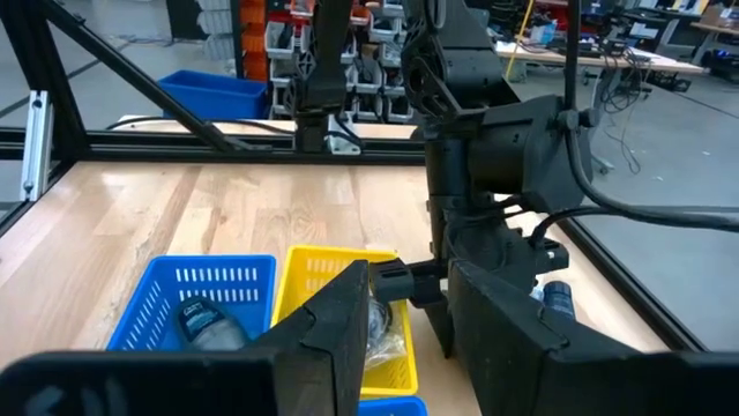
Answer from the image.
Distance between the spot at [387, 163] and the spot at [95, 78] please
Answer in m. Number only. 3.53
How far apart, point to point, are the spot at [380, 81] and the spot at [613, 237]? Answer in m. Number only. 1.62
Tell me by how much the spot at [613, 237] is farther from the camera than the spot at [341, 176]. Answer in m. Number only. 1.51
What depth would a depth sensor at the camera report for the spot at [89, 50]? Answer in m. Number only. 0.49
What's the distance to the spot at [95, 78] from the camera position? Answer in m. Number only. 3.10
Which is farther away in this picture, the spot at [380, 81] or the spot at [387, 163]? spot at [380, 81]
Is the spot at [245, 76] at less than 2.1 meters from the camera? no
